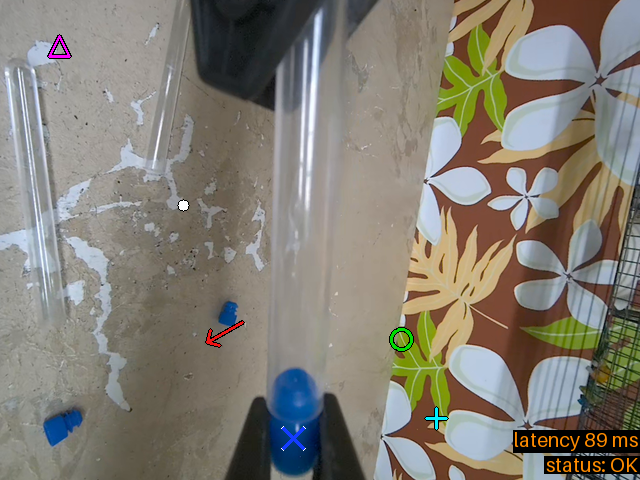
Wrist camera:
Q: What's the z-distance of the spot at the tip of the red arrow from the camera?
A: 30.4 centimetres
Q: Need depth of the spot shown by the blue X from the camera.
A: 8.0 centimetres
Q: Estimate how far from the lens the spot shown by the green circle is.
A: 68.6 centimetres
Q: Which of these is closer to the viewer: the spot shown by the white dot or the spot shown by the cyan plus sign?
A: The spot shown by the white dot
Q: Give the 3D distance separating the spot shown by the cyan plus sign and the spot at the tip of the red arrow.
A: 51.6 centimetres
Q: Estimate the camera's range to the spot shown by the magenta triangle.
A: 17.9 centimetres
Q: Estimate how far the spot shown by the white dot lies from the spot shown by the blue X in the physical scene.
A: 22.2 centimetres
